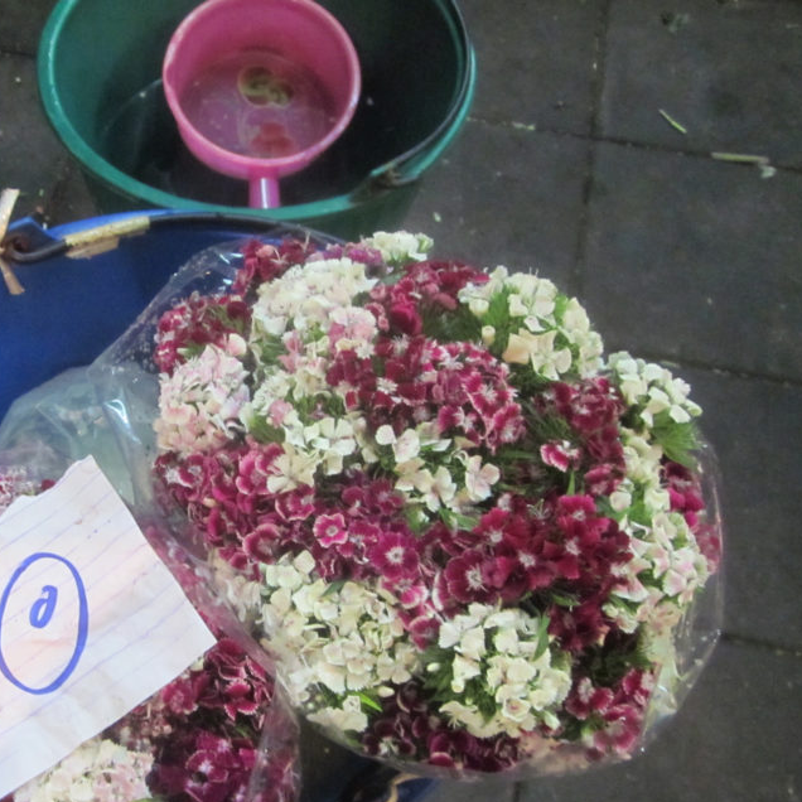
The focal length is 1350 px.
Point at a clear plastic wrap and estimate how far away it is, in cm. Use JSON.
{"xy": [426, 501], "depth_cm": 49.4}
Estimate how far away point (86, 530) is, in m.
0.505
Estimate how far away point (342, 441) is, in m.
0.498
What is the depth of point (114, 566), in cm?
50.1
